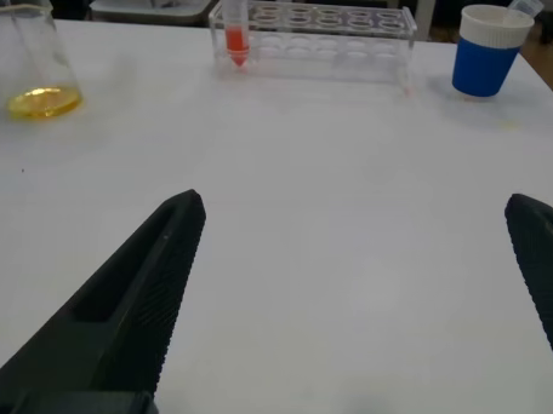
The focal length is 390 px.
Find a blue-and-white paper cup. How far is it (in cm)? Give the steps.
Pixel: (496, 26)
Edges: (458, 47), (515, 55)
Apparent size = √((515 - 458)² + (55 - 47)²) = 58 px
Real size ≈ 6.4 cm
Depth = focal length × real size / apparent size = 390 × 6.4 / 58 = 43.0 cm
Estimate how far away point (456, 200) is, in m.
0.349
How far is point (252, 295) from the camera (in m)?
0.269
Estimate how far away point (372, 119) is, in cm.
44.3
